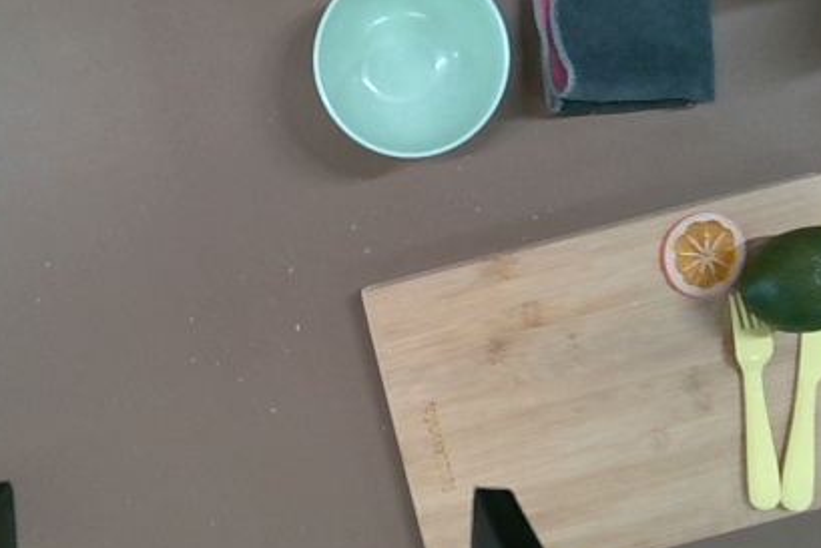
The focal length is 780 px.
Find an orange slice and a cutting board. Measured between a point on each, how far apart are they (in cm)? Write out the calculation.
Orange slice: at (705, 249), depth ≈ 52.3 cm
Cutting board: at (553, 376), depth ≈ 53.6 cm
Gap in the image plane ≈ 13.3 cm
Depth gap = 53.6 - 52.3 = 1.3 cm
Straight-line distance = √(gap in the image plane² + depth gap²) = √(13.3² + 1.3²) = 13.4 cm
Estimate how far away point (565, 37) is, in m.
0.498
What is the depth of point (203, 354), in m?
0.547
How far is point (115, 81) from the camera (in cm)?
52.5
